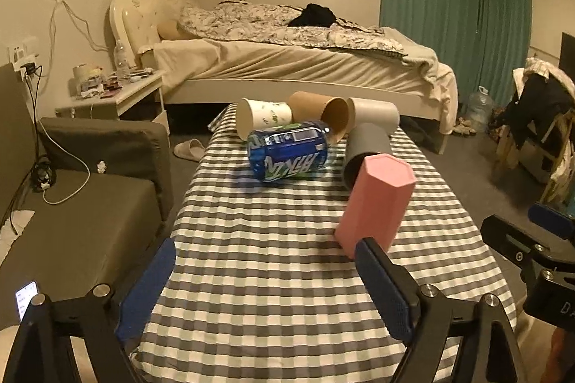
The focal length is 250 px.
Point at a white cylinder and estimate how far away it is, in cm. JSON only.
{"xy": [252, 113], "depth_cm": 38.0}
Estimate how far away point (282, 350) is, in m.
0.16
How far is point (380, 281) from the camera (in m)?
0.08
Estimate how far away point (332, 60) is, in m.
1.20
